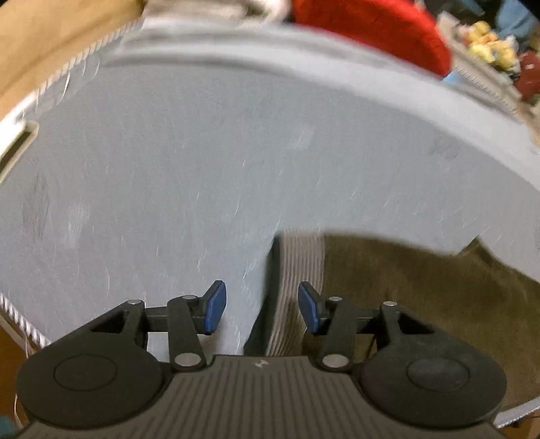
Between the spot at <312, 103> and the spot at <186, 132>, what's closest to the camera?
The spot at <186, 132>.
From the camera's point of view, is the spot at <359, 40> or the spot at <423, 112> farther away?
The spot at <359, 40>.
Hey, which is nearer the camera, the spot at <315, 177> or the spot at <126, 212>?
The spot at <126, 212>.
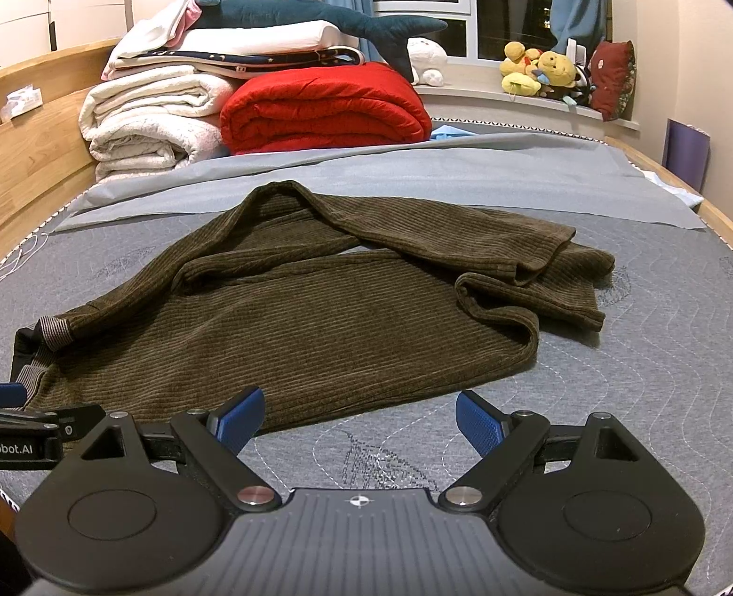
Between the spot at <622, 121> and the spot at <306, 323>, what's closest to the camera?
The spot at <306, 323>.
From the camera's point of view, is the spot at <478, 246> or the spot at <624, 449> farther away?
The spot at <478, 246>.
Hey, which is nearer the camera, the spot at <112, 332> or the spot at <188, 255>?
The spot at <112, 332>.
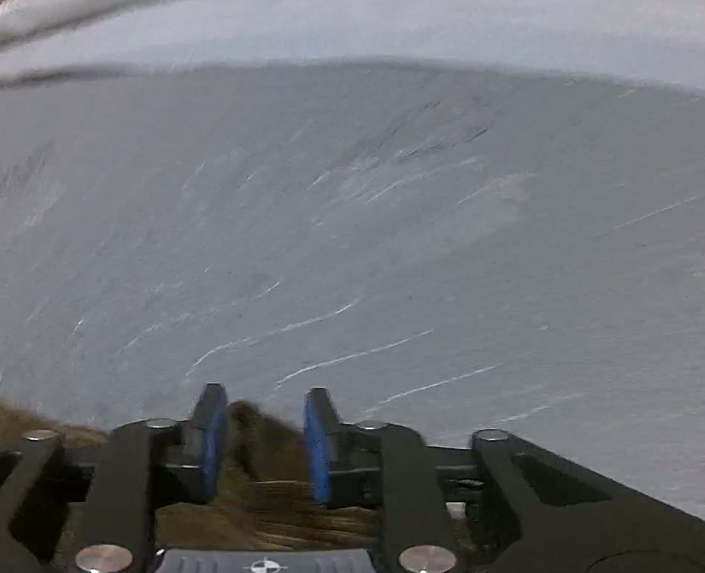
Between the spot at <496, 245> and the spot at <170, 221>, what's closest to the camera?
The spot at <496, 245>.
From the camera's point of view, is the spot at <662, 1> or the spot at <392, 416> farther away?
The spot at <662, 1>.
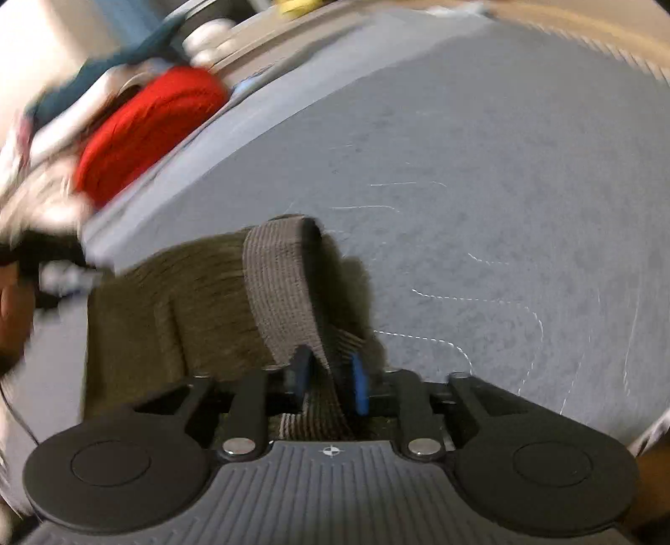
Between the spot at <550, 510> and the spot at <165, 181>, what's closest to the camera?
The spot at <550, 510>.
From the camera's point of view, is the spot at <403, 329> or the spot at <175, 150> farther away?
The spot at <175, 150>.
